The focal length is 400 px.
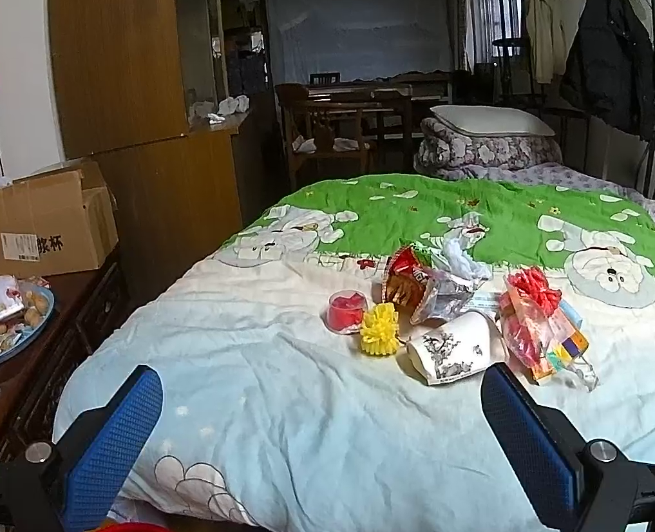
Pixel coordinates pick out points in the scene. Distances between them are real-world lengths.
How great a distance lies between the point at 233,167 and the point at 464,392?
923mm

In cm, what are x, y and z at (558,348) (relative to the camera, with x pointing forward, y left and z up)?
(36.8, -24.7, -8.9)

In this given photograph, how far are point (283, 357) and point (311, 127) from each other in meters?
1.767

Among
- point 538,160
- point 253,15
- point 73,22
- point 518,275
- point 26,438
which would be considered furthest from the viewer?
point 253,15

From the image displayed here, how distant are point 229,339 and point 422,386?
22.5 centimetres

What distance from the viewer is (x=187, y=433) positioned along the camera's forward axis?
333 mm

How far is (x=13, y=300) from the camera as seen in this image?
617 mm

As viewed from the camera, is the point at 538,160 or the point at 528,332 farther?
the point at 538,160

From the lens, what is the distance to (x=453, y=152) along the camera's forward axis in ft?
6.381

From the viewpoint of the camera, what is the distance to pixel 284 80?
12.017ft

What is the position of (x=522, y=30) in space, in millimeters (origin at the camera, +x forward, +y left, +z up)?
(2202, -1386, 1656)

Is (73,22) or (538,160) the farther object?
(538,160)

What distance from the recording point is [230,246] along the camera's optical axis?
69.3 cm

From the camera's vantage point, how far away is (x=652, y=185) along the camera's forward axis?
1.472 m

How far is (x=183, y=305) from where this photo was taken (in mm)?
518

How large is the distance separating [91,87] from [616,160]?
2.456 meters

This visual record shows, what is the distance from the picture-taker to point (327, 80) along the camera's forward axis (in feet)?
11.264

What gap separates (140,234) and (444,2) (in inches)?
156.68

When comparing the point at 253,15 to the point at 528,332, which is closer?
the point at 528,332

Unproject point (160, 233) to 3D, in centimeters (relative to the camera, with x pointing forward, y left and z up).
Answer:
(112.1, 50.2, 9.6)

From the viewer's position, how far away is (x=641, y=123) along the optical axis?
4.296 ft

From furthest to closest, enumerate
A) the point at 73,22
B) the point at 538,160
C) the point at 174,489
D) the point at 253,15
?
the point at 253,15 → the point at 538,160 → the point at 73,22 → the point at 174,489

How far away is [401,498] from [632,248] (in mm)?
623
